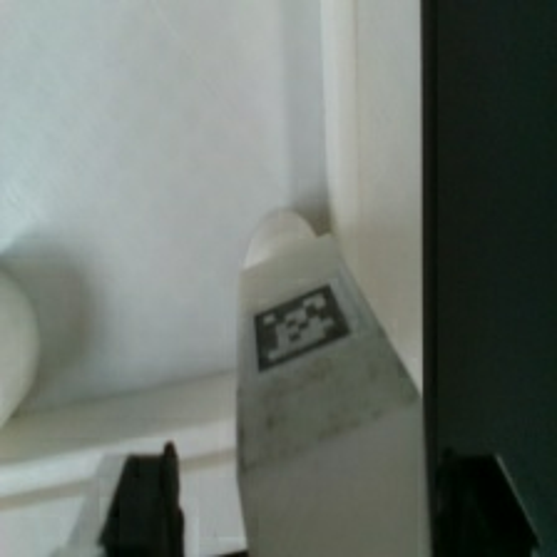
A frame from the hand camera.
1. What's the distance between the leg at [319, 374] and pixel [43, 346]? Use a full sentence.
A string stretched from the leg at [319, 374] to pixel [43, 346] would measure 130 millimetres.
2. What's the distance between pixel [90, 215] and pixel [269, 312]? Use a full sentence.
A string stretched from pixel [90, 215] to pixel [269, 312] would measure 88 millimetres.
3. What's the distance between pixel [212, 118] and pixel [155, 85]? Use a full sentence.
A string stretched from pixel [212, 118] to pixel [155, 85] would measure 22 millimetres.
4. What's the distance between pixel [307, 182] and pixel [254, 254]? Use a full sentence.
A string stretched from pixel [307, 182] to pixel [254, 254] would measure 26 millimetres.
